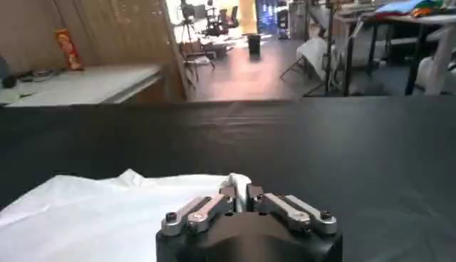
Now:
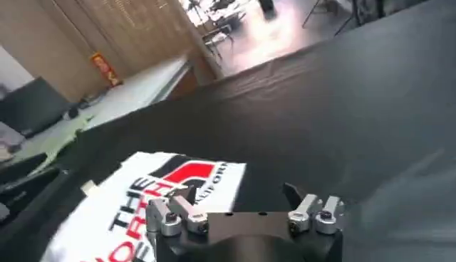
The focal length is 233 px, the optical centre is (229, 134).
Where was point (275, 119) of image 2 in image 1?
[226, 165]
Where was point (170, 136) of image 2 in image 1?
[104, 147]
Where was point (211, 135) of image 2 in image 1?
[150, 161]
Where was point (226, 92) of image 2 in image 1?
[184, 117]
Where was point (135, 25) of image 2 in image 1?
[119, 18]
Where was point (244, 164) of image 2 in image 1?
hidden
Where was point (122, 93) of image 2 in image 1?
[76, 80]
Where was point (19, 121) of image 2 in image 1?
out of view
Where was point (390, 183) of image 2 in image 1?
out of view
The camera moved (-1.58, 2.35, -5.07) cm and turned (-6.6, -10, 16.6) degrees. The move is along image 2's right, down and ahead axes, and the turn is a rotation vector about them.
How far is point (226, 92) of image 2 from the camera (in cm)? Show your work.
Match in image 1: (184, 117)
Lens distortion: small
Without the rotation = (184, 117) rotated by (6.6, 10, -16.6) degrees = (218, 98)
Parallax in x = 218 - 226 = -8 px, too small to triangulate
Depth ≈ 58.0 cm
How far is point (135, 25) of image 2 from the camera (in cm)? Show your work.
Match in image 1: (119, 18)
Lens distortion: small
Without the rotation = (119, 18) rotated by (6.6, 10, -16.6) degrees = (129, 24)
Parallax in x = 129 - 135 = -6 px, too small to triangulate
Depth ≈ 132.1 cm
